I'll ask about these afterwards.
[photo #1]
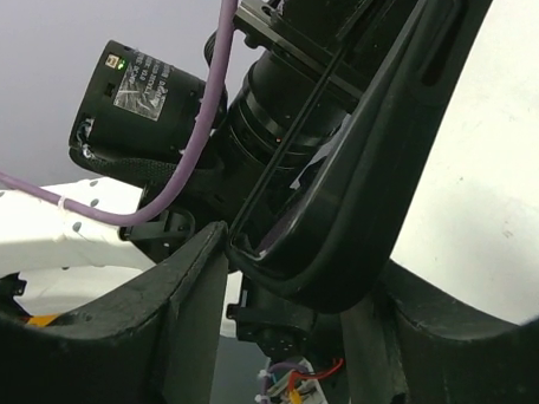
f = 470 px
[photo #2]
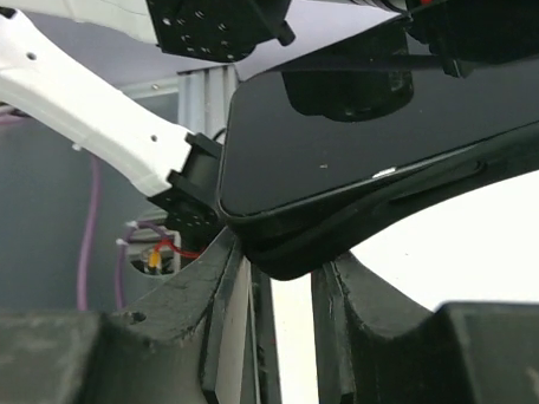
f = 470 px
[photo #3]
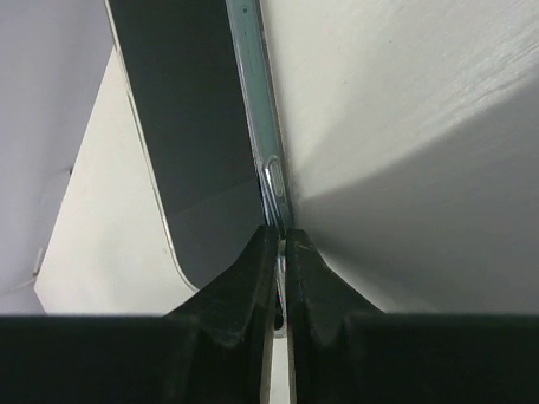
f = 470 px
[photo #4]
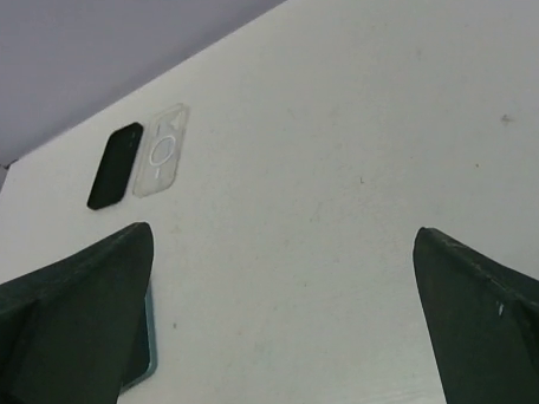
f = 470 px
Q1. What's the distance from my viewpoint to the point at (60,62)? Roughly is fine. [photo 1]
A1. 0.56 meters

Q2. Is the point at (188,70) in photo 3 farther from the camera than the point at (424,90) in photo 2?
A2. yep

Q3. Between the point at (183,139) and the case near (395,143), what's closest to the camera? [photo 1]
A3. the case near (395,143)

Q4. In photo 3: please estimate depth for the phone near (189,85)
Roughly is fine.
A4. 0.14 meters

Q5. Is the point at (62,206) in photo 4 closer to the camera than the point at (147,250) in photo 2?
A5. nope

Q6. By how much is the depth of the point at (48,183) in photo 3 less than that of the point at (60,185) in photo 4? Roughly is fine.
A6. 0.42 meters

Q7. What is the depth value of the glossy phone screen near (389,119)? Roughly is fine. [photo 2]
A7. 0.11 meters

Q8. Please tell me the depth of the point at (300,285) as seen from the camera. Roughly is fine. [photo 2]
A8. 0.54 meters

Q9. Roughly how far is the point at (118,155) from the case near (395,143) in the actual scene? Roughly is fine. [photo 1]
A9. 0.17 meters

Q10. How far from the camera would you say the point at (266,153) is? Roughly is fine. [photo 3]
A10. 0.13 meters

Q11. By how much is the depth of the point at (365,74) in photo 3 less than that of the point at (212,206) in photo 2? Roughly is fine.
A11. 0.36 meters

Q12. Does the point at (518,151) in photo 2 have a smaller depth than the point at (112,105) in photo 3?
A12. yep

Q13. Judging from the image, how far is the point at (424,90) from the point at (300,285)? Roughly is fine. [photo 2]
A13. 0.44 meters

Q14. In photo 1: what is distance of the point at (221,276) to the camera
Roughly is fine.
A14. 0.13 meters

